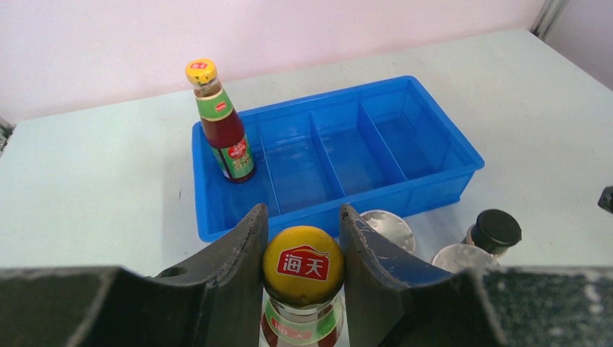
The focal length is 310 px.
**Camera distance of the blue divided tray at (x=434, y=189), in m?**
0.394 m.

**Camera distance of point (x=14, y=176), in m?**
0.517 m.

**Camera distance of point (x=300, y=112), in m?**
0.475 m.

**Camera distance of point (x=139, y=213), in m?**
0.458 m.

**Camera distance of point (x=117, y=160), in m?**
0.527 m.

